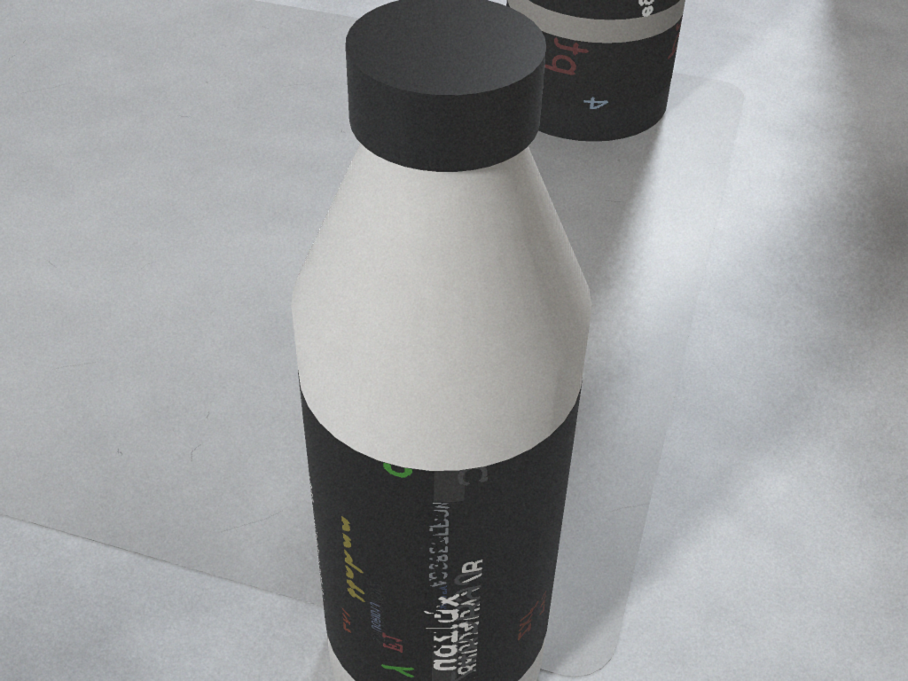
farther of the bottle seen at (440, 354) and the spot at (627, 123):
spot at (627, 123)
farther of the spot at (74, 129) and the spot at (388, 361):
spot at (74, 129)
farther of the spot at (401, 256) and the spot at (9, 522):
spot at (9, 522)
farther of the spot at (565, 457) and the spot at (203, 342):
spot at (203, 342)
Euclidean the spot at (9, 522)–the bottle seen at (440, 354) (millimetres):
181
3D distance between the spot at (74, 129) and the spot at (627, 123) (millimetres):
220
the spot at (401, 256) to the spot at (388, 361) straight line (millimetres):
18
